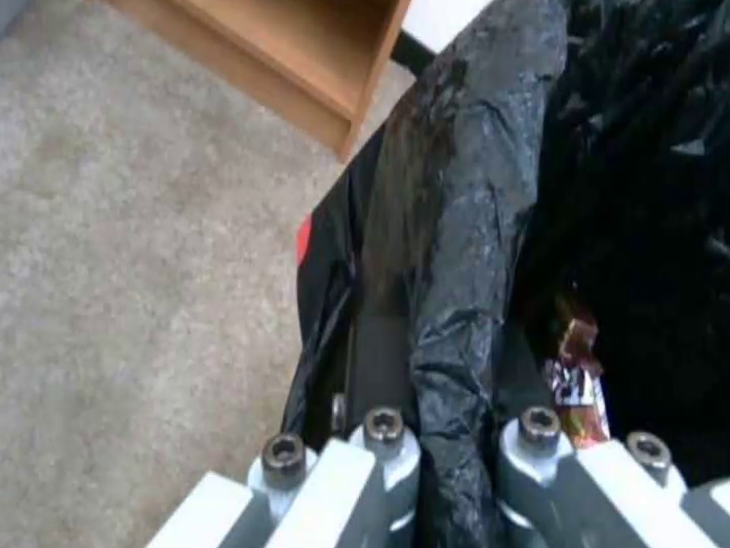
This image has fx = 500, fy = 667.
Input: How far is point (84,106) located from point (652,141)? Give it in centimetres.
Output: 60.2 cm
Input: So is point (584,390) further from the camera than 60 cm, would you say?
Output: nope
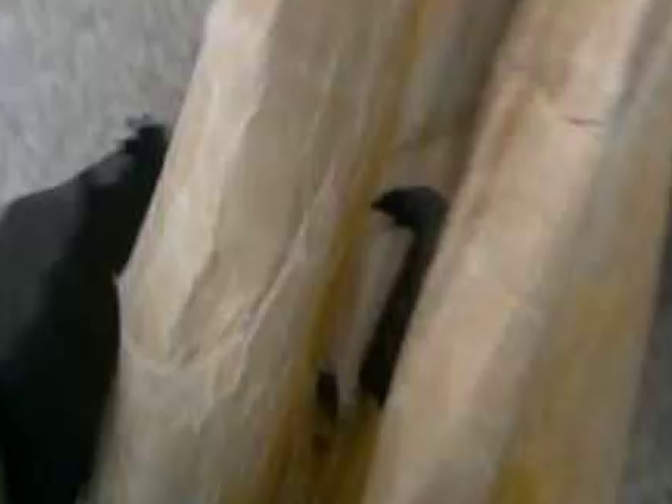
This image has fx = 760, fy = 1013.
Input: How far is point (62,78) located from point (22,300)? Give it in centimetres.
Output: 4.8 cm
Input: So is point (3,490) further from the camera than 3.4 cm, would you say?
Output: yep
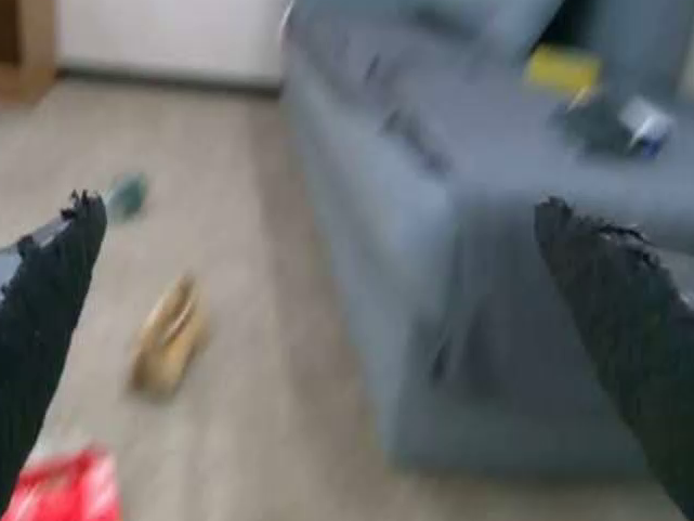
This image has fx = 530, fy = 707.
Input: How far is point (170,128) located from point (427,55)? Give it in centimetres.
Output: 85.7 cm
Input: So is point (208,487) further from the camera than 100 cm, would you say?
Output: nope
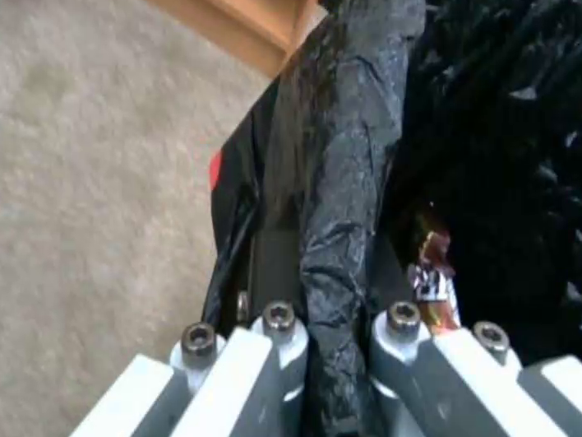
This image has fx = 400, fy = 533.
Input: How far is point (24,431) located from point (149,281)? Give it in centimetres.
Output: 15.1 cm
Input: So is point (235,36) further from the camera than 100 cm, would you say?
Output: nope
